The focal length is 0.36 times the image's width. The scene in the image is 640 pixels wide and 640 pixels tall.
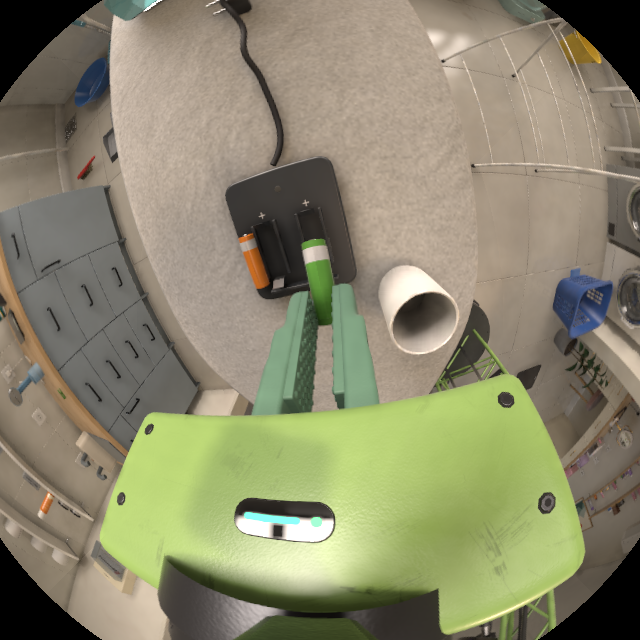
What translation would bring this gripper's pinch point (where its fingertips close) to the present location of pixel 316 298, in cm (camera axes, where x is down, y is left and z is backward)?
(0.6, 0.5, 1.4)

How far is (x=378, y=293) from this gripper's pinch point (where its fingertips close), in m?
0.106

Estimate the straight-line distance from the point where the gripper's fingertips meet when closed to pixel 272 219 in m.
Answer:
0.093

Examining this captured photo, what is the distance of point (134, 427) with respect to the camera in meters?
0.909

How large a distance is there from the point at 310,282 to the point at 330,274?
0.040ft

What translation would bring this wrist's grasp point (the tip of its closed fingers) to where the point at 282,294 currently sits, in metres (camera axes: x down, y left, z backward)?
(-0.006, 0.040, -0.079)

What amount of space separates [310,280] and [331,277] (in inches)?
0.47

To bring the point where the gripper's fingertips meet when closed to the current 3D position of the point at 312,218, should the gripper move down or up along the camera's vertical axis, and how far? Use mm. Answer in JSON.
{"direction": "up", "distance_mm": 68}

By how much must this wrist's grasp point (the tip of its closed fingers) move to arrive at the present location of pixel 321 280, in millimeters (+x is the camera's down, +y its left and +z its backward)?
(-4, 3, 17)

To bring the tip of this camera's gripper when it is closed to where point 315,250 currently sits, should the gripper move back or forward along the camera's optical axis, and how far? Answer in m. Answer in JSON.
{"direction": "back", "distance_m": 0.019}

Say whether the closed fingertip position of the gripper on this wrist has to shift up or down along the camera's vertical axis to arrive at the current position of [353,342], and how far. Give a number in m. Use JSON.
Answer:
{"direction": "down", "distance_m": 0.026}

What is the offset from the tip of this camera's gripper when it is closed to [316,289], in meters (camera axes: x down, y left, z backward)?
(0.001, 0.005, 0.015)

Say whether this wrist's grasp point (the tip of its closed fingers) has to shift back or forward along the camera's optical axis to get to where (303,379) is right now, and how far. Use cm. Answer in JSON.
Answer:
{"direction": "back", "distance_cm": 5.9}

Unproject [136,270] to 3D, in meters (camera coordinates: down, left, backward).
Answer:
(-0.323, 1.199, -1.172)

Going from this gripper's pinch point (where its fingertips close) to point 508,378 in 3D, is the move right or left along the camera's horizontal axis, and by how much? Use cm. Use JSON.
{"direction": "right", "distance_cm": 4.0}

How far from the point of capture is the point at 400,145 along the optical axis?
159 millimetres

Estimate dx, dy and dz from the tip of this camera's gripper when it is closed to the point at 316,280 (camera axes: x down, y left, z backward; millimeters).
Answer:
(-4, 5, 17)

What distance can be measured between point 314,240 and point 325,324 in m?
0.048

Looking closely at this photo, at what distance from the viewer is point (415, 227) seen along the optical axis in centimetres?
19.7

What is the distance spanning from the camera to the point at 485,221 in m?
0.918
